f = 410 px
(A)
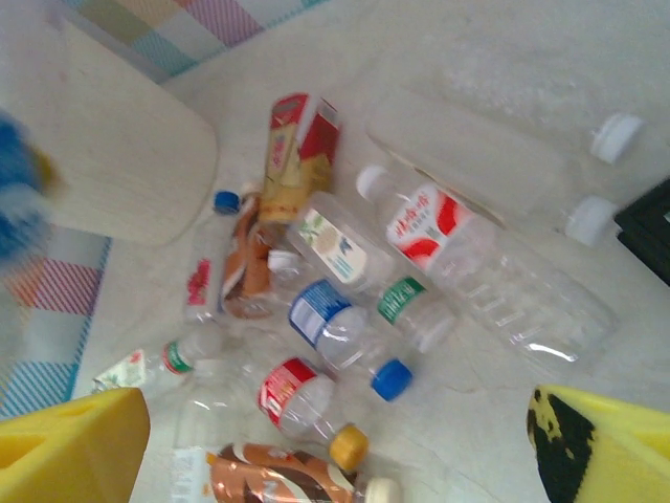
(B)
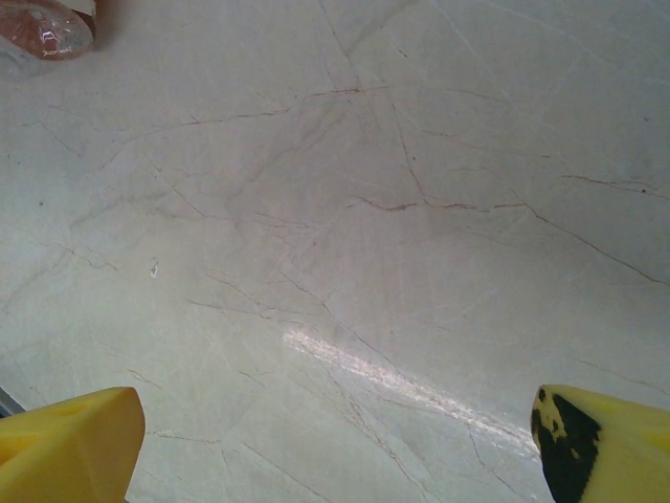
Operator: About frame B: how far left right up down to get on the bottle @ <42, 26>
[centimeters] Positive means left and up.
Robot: [16.6, 8.5]
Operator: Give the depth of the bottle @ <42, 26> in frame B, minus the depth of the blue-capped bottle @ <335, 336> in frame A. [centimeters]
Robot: -10.2
